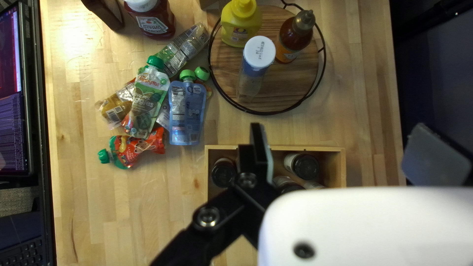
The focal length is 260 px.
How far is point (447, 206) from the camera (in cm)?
8.1
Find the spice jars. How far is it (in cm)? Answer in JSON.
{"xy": [302, 166], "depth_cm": 44.8}
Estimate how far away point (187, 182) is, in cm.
55.5
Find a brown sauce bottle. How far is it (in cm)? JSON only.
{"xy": [295, 35], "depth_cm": 41.6}
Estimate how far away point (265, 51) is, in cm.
33.4
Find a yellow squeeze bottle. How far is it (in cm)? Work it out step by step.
Position in the image: (241, 22)
Opposite edges: (220, 23), (261, 23)
Apparent span = 261 - 220 = 41 px
Actual span ≈ 7.3 cm
Depth = focal length · actual span / apparent span = 260 · 7.3 / 41 = 46.3 cm
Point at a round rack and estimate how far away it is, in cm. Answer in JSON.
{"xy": [315, 86], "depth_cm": 55.4}
